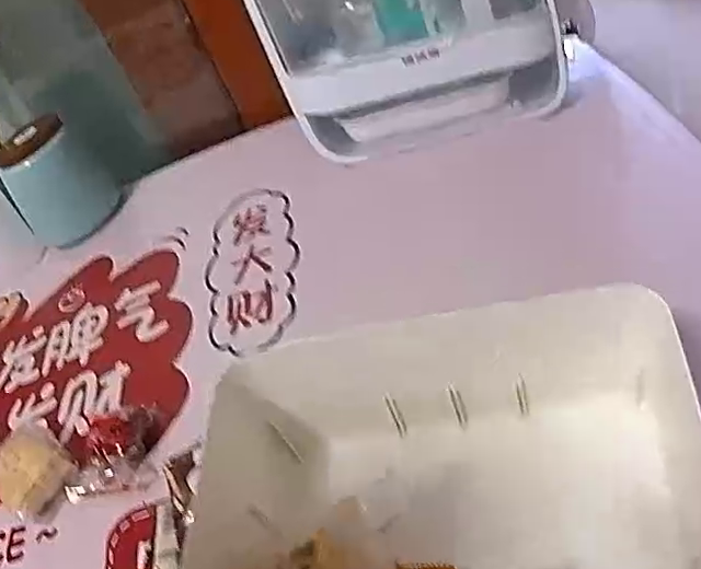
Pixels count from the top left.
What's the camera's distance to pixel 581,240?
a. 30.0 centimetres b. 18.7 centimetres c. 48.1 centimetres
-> c
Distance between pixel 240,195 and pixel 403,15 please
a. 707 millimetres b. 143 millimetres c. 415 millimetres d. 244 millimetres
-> d
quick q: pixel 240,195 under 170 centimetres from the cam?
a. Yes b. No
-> a
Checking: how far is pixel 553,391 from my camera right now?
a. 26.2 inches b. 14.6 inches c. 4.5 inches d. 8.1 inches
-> b
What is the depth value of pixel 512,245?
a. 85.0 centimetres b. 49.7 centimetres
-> b
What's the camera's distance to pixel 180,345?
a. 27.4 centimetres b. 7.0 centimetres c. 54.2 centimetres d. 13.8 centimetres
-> c
